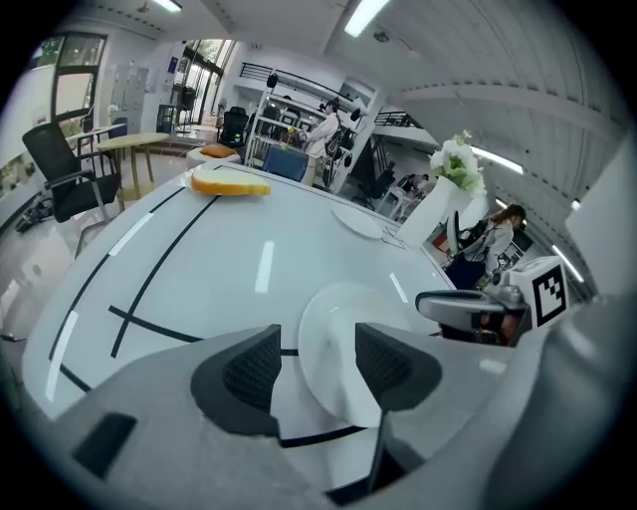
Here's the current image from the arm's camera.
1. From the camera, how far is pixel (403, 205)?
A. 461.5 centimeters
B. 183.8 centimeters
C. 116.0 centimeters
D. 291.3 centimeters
D
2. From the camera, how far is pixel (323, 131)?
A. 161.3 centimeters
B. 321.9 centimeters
A
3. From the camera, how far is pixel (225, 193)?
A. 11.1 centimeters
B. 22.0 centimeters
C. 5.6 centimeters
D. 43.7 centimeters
B
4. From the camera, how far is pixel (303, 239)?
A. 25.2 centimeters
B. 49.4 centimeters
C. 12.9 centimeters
A
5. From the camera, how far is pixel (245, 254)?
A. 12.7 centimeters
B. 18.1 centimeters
B
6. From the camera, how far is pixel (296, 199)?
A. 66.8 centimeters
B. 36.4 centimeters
B
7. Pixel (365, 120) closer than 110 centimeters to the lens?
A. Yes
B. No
B
